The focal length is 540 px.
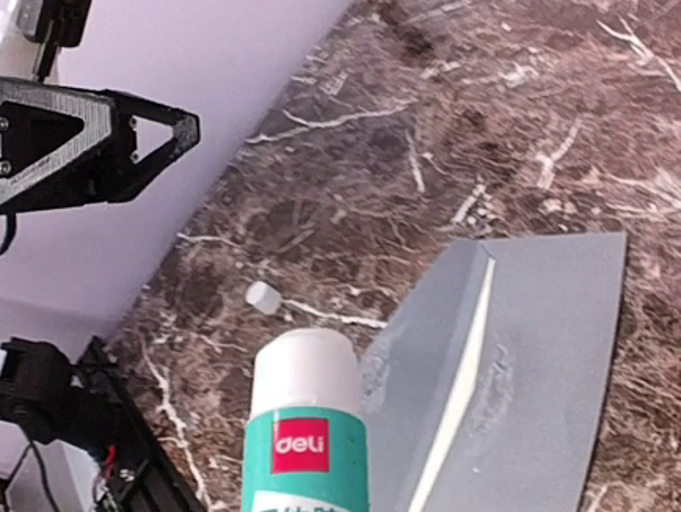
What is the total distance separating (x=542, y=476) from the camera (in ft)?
0.847

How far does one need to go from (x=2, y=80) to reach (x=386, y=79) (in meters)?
0.459

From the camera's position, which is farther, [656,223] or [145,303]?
[145,303]

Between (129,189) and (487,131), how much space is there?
299 millimetres

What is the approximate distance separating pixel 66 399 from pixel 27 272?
0.836 feet

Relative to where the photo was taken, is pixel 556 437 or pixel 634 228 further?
pixel 634 228

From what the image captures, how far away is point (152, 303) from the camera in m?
0.650

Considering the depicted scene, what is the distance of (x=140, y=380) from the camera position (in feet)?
1.862

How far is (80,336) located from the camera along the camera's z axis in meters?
0.698

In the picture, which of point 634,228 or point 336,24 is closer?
point 634,228

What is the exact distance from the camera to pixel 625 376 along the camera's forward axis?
26.1cm

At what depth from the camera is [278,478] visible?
0.277 feet

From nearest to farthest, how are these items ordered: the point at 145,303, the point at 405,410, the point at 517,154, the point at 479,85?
the point at 405,410, the point at 517,154, the point at 479,85, the point at 145,303

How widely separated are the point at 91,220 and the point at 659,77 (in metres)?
0.673

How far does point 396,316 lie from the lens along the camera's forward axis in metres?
0.388

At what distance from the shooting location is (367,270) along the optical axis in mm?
438

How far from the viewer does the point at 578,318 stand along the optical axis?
298 millimetres

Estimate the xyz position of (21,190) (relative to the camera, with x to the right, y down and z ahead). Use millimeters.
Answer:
(-139, -30, 206)

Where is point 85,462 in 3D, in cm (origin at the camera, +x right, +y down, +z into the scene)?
(-29.3, 23.9, 54.2)

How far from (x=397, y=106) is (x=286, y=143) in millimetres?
169

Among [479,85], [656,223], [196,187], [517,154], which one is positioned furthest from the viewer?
[196,187]

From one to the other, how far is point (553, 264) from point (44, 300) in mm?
635

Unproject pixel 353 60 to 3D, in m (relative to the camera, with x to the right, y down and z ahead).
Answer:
(0.020, -0.254, 0.671)
